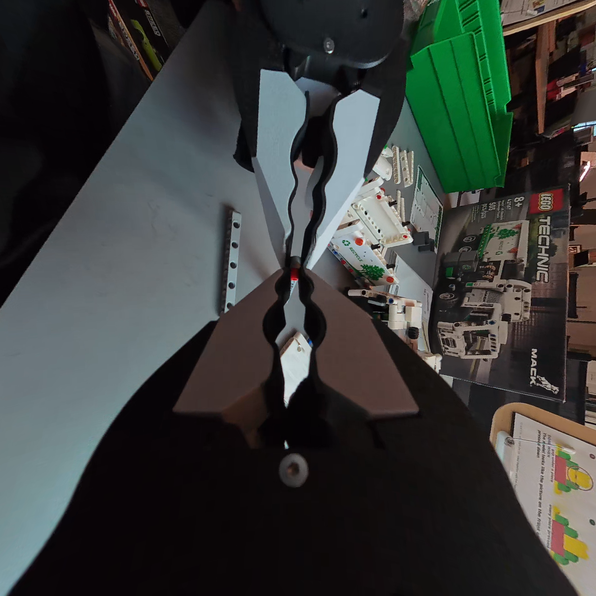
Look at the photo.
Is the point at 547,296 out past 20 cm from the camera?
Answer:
Yes
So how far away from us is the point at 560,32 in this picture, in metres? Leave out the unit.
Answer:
4.142
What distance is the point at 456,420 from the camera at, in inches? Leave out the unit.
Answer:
2.4
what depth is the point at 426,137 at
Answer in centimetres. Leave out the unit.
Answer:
46.1
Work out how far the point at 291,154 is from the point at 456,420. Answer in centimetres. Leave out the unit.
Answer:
13.9
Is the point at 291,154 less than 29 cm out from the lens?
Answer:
Yes
